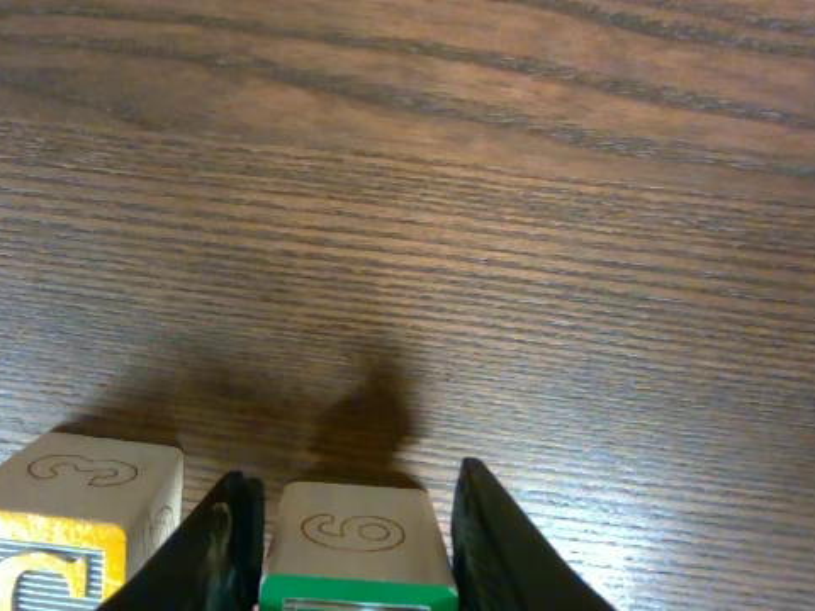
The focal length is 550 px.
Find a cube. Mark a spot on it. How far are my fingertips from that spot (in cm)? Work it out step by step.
Where the fingertips would meet: at (333, 501), depth ≈ 9.5 cm
Cube: at (359, 552), depth ≈ 8.7 cm
Ahead = object depth - fingertip depth = 8.7 - 9.5 = -0.8 cm
Right of the fingertips ≈ 0.4 cm
Down from the fingertips ≈ 0.5 cm
Straight-line distance = √(ahead² + right² + down²) = √((-0.8)² + 0.4² + 0.5²) = 1.0 cm
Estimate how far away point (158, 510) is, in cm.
9.8
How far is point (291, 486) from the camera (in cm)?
10.9
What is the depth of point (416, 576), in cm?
8.1
